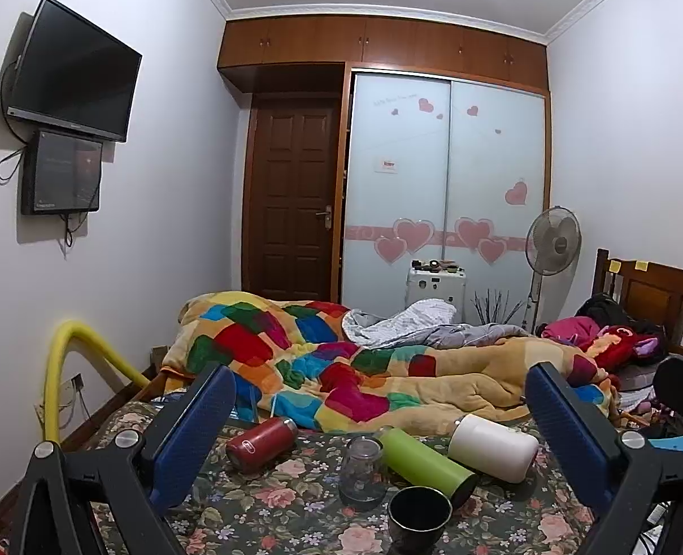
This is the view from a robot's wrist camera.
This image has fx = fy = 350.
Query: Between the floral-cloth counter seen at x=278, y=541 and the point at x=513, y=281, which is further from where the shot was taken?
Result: The point at x=513, y=281.
